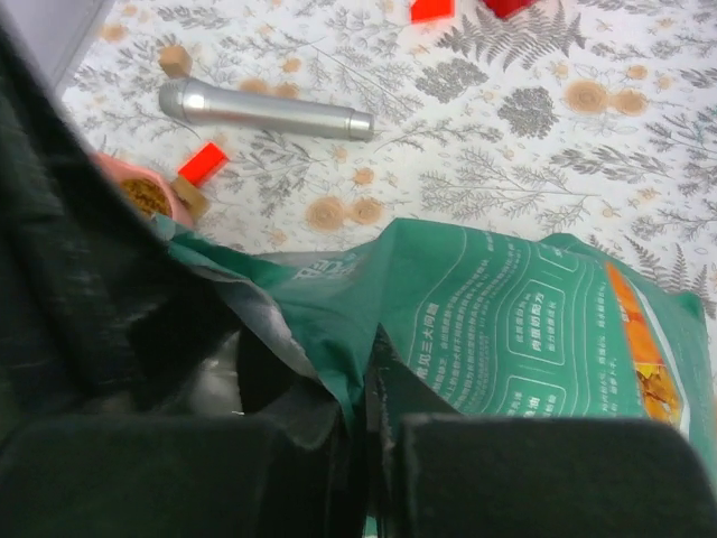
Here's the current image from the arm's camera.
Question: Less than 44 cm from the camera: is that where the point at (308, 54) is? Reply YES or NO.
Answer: NO

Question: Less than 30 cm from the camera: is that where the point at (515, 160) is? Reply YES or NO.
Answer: NO

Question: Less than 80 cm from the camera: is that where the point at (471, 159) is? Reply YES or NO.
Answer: YES

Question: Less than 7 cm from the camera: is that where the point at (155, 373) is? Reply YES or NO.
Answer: NO

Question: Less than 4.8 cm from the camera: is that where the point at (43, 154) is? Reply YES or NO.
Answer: NO

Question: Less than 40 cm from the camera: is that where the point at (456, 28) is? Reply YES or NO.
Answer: NO

